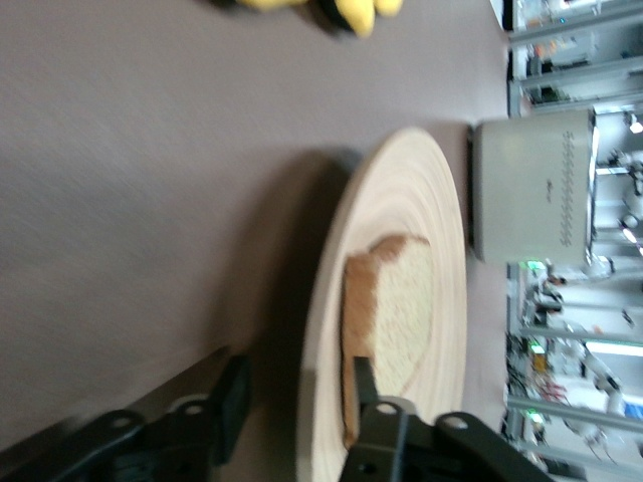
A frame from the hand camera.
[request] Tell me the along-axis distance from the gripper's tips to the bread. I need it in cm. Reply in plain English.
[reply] 6.7 centimeters from the fingertips.
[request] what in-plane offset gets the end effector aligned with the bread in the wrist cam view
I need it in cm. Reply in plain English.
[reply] Needs 4.7 centimeters right and 3.6 centimeters up to point at the bread.
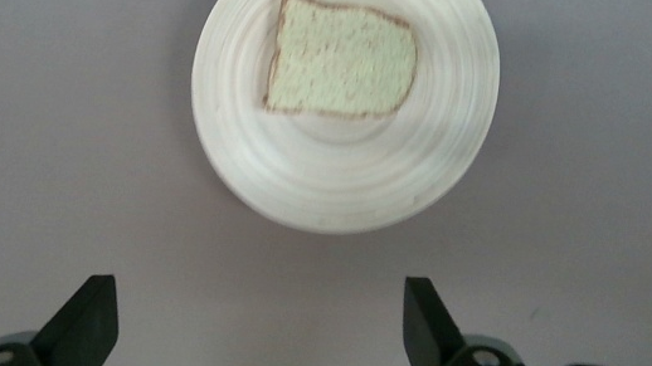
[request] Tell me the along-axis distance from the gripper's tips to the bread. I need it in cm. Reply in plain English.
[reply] 32.4 centimeters from the fingertips.
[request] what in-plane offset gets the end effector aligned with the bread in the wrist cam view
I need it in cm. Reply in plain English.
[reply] Needs 6.2 centimeters right and 9.2 centimeters up to point at the bread.
